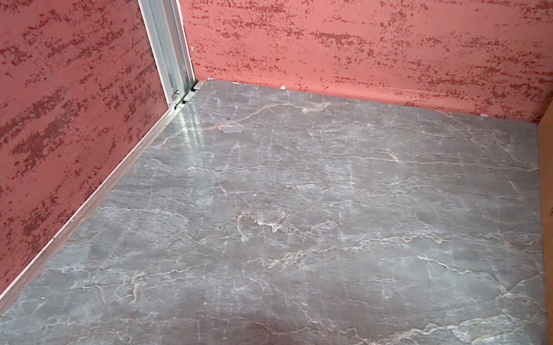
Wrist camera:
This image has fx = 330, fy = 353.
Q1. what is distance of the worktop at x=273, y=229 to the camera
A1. 26.5 centimeters

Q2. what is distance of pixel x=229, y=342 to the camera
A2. 20.0 centimeters

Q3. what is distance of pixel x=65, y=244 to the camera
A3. 26.3 centimeters

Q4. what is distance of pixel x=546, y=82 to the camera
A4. 35.9 centimeters

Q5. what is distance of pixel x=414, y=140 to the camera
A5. 33.9 centimeters

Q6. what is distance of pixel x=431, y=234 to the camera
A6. 25.4 centimeters

